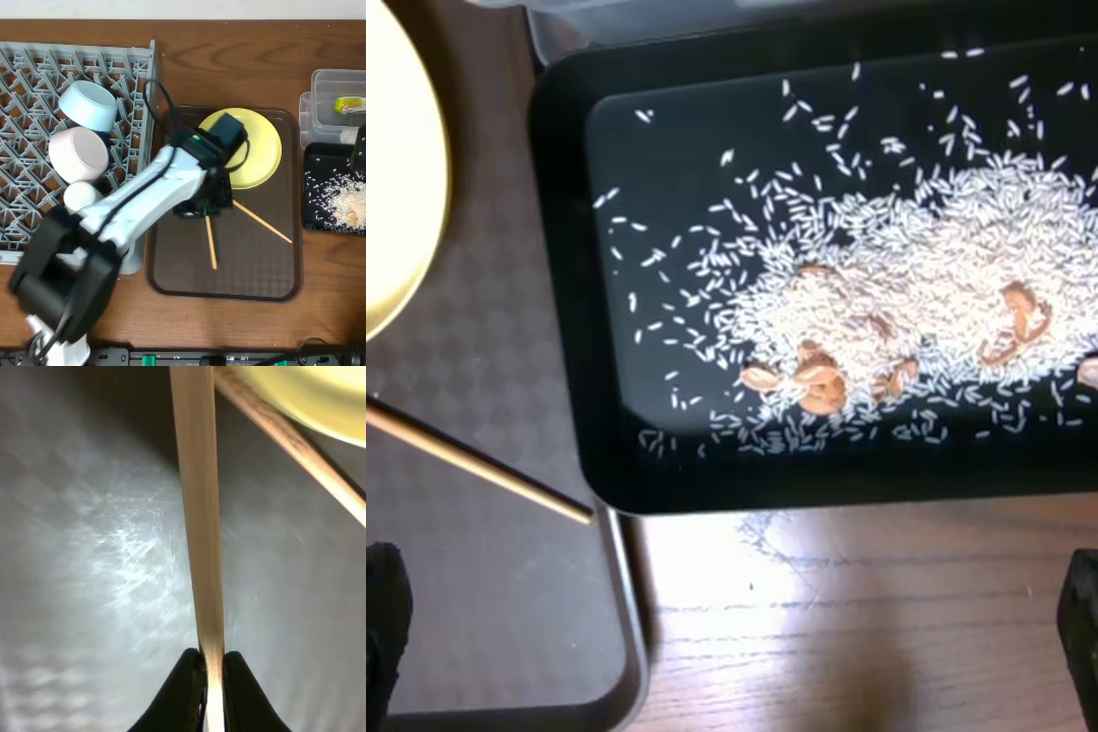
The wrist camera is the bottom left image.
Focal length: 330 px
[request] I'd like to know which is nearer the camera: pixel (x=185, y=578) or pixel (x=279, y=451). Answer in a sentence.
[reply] Pretty sure it's pixel (x=279, y=451).
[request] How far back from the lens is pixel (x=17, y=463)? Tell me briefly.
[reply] Depth: 12.7cm.
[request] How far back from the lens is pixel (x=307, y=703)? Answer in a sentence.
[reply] The depth is 19.9cm.
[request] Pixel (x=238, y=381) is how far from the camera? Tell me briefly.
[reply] About 11.6cm.
